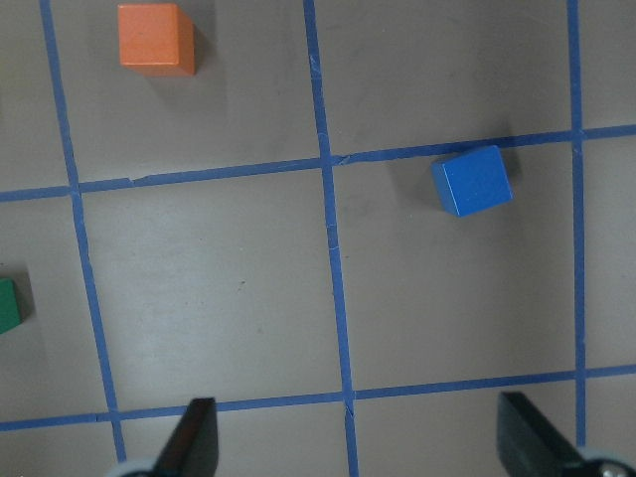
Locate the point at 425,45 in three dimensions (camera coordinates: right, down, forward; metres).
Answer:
(0.097, -0.178, 0.425)

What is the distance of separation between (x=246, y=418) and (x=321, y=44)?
38.0cm

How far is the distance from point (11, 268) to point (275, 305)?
0.879ft

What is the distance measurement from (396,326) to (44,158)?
0.381 metres

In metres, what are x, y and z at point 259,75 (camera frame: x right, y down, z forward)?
(-0.056, -0.152, 0.431)

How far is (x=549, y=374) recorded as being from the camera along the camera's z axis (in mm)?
471

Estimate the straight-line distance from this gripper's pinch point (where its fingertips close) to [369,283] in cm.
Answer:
30.2

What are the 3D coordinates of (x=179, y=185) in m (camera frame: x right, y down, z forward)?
(-0.136, -0.052, 0.447)

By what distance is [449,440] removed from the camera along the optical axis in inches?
19.05

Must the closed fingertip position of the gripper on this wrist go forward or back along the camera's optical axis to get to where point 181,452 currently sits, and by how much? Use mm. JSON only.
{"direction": "back", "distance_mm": 47}

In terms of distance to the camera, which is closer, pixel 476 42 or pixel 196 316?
pixel 476 42

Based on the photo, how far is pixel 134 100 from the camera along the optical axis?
0.436 metres

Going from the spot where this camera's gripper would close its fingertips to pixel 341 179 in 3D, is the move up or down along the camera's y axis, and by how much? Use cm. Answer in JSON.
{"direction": "up", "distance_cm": 11.5}

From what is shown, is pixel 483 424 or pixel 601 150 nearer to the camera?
pixel 601 150

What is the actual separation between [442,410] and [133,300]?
13.22 inches

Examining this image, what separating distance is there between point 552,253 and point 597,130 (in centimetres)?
12.3

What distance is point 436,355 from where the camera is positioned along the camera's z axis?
47.0 centimetres

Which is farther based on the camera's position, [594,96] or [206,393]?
[206,393]

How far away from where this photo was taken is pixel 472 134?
1.431 ft

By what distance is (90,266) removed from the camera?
46.1 cm

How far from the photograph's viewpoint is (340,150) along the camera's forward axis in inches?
17.33

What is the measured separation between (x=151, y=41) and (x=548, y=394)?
19.79 inches

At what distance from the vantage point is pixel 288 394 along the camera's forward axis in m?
0.478

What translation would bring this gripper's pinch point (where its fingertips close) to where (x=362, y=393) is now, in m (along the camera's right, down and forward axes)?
(0.032, 0.102, 0.317)

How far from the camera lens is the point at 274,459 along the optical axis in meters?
0.490
